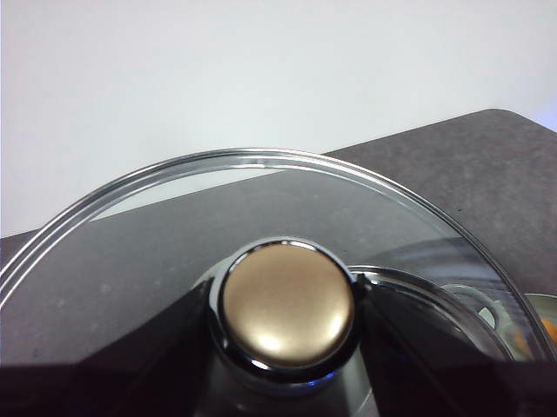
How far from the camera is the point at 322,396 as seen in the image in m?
0.115

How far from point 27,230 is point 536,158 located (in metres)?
0.995

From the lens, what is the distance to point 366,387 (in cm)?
12.7

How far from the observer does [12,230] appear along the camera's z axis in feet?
2.343

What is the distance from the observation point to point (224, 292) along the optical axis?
107mm

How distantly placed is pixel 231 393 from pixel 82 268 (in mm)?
603

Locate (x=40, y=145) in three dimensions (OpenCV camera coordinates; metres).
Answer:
(-0.404, -0.105, 0.656)

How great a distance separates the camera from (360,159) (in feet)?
2.825

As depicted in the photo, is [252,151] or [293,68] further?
[293,68]

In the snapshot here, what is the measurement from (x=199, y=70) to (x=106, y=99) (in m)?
0.162

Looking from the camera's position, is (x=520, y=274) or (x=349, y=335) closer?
(x=349, y=335)

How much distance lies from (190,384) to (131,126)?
67.3 cm

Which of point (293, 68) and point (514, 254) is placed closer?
point (514, 254)

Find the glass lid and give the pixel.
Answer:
[174, 234]

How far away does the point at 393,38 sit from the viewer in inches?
31.05

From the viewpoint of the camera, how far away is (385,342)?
0.097m

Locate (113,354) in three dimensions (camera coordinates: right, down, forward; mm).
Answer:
(-36, 30, 83)

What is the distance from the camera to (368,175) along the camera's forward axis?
220 mm
